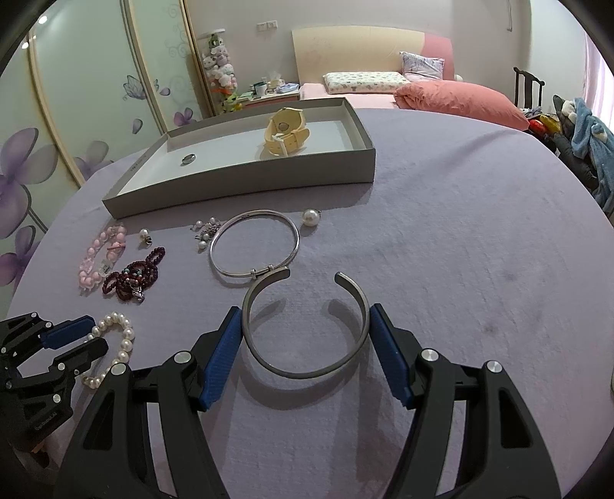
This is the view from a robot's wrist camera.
Looking at the surface at column 329, row 158 and the surface at column 246, row 357, the one further back is the surface at column 329, row 158.
Relative to the camera, the surface at column 337, row 351 sits at a depth of 11.6 centimeters.
From the viewpoint of this photo, the surface at column 334, row 425 is 9.1 centimeters away.
Comparing the surface at column 458, row 355 and the surface at column 380, row 73, the smaller distance from the camera belongs to the surface at column 458, row 355.
Along the camera's viewing axis, the surface at column 124, row 314 is 14.4 centimeters out.
